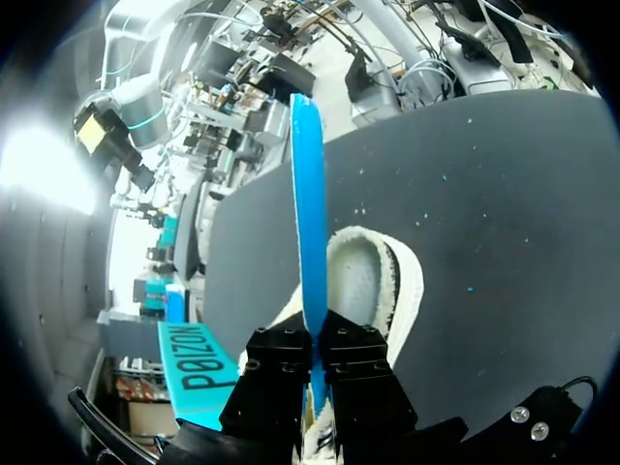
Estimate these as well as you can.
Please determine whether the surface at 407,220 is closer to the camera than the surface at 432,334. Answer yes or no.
no
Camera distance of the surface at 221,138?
approximately 3.287 m
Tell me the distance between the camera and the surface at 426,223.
approximately 0.146 m
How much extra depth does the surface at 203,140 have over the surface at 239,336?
approximately 2.750 m
